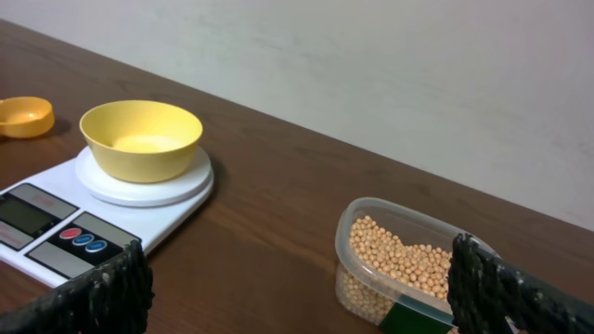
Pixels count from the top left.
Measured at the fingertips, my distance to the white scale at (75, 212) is twenty-eight centimetres.
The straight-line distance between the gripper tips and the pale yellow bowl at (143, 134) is thirty-three centimetres.
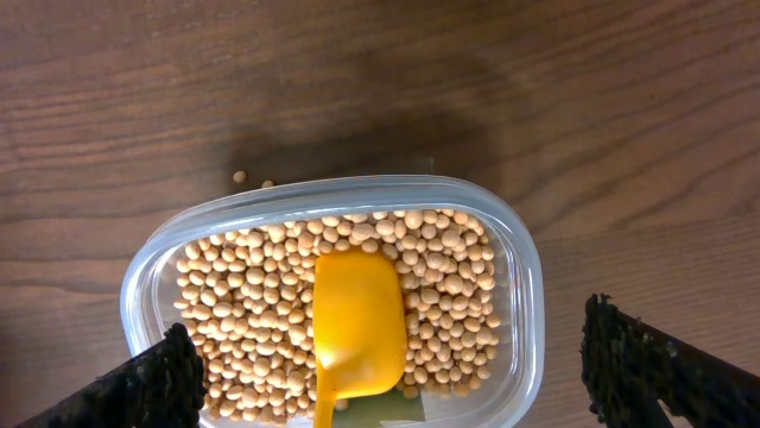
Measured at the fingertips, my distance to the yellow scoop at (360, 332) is six centimetres.
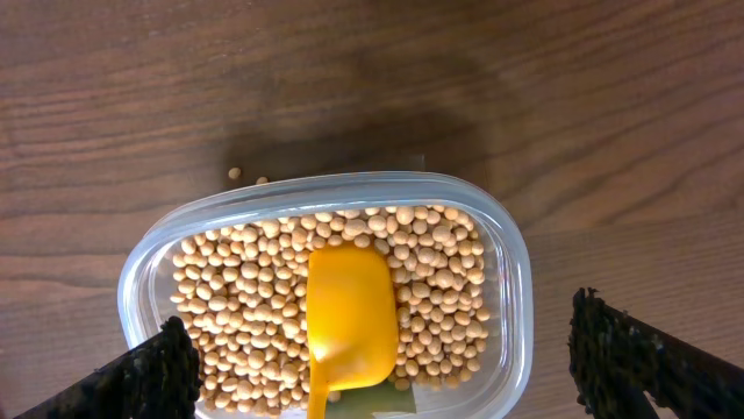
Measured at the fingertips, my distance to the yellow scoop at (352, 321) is six centimetres.
